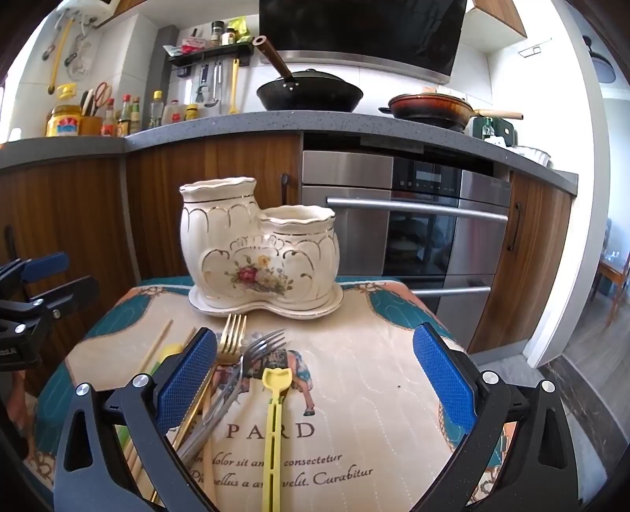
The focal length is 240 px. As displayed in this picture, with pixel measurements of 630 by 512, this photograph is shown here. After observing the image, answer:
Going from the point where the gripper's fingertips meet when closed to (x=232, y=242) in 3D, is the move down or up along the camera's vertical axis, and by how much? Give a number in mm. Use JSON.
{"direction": "up", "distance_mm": 53}

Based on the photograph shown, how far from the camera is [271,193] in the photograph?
506 millimetres

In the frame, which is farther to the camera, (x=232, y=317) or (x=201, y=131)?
(x=201, y=131)

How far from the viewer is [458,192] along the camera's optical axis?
514mm

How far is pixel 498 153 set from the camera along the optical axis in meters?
0.448

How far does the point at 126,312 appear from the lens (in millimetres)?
239

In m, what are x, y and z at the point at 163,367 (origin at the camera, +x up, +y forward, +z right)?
(-0.039, 0.069, -0.055)

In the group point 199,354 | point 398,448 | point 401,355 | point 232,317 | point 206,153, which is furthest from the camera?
point 206,153

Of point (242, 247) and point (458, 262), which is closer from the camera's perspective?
point (242, 247)

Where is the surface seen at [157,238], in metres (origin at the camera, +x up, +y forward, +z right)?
(0.055, 0.530, -0.407)

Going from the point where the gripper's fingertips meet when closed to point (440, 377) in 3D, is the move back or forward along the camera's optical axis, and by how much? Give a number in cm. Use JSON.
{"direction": "back", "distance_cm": 5.1}

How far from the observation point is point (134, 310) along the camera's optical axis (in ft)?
0.808

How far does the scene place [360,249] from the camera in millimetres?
560

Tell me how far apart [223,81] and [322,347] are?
1148 millimetres

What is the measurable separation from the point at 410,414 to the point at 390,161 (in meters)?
0.488

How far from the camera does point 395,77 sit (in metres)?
0.858

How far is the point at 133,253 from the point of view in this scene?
1.755 feet

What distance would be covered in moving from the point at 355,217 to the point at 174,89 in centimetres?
111.6

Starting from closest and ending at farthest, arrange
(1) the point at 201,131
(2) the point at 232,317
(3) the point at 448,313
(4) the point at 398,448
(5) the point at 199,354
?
1. (5) the point at 199,354
2. (4) the point at 398,448
3. (2) the point at 232,317
4. (1) the point at 201,131
5. (3) the point at 448,313

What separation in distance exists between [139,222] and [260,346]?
542mm

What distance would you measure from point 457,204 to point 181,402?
2.101ft

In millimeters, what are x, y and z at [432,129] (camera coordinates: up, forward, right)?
(288, 434, 257)

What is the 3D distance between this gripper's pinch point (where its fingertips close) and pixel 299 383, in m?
0.086

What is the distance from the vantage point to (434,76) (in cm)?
80.3

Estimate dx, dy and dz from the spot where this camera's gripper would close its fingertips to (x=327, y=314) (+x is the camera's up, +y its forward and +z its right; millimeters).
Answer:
(-27, 149, 12)

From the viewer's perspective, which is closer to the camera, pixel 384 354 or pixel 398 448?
pixel 398 448

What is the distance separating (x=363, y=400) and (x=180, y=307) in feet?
0.787
